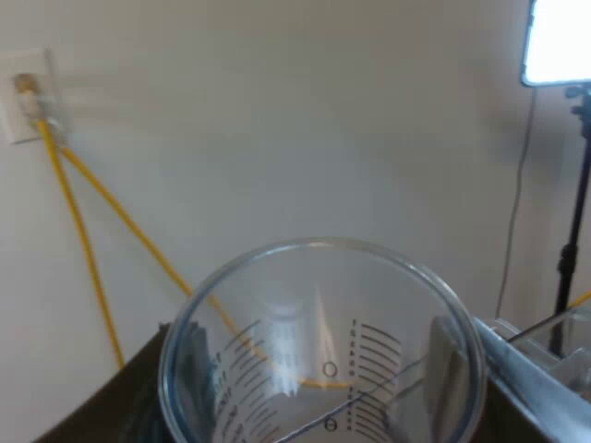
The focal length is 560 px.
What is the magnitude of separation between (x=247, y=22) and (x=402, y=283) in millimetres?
805

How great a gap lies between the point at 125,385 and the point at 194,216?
0.817 meters

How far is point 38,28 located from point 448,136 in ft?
2.329

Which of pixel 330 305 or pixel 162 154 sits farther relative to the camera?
pixel 162 154

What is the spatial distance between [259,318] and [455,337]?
0.040m

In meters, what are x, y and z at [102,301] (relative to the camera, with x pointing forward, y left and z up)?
(0.843, 0.301, -0.099)

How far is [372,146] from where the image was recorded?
3.309ft

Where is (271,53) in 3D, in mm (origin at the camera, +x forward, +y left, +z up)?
(872, 49, 282)

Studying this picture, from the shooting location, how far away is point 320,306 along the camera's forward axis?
12.1cm

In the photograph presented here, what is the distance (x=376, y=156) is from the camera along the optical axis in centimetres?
101.8

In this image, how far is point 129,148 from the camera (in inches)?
32.45

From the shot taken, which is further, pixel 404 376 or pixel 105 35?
pixel 105 35

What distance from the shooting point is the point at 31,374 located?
82.8 cm

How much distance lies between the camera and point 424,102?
1.024 metres

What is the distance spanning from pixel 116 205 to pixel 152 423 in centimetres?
78.0

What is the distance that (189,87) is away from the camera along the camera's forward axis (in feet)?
2.731

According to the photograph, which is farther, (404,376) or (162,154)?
(162,154)

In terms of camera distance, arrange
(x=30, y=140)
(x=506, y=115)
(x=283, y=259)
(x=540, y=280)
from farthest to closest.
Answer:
(x=540, y=280) → (x=506, y=115) → (x=30, y=140) → (x=283, y=259)

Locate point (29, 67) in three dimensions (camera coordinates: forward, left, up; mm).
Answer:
(735, 357, 219)

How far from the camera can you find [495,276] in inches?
49.34

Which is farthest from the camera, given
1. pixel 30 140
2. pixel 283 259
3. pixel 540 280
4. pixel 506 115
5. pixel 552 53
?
pixel 540 280

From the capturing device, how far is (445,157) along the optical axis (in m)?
1.081

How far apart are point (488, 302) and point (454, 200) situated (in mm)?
291
